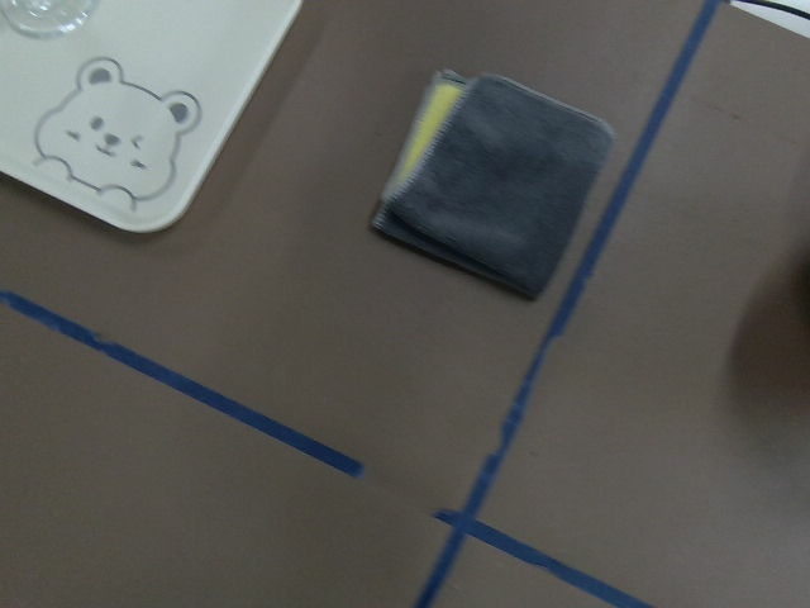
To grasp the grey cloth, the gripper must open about 11 cm.
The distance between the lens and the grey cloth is 38 cm.
